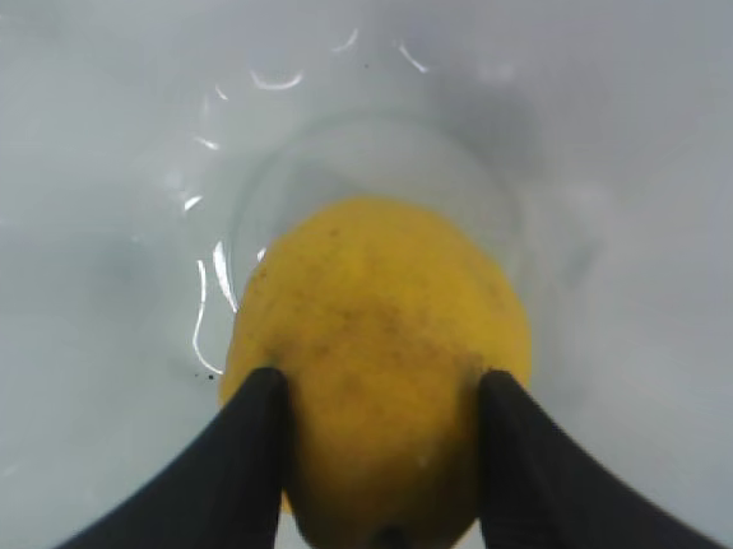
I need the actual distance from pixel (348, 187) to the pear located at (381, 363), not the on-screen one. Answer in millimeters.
Estimated: 98 millimetres.

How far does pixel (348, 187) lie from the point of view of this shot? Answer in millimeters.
Approximately 192 millimetres.

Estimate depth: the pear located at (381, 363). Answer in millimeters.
Depth: 104 millimetres.

